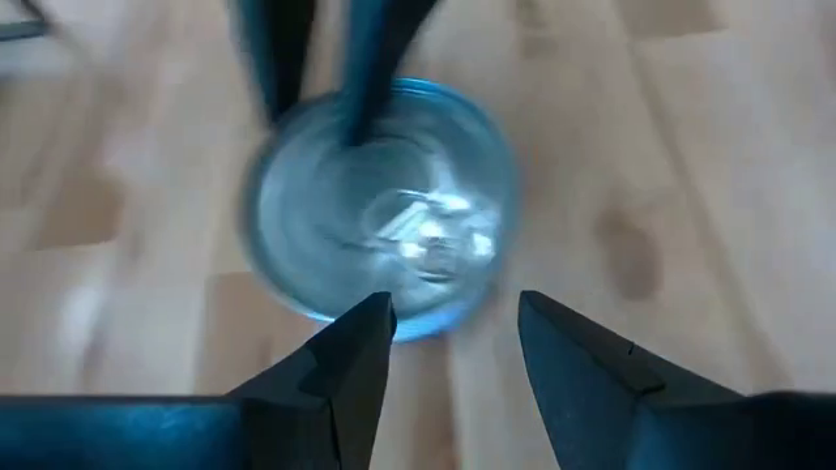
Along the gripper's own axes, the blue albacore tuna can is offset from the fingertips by 2.2 cm left, 1.7 cm up and 2.8 cm forward.
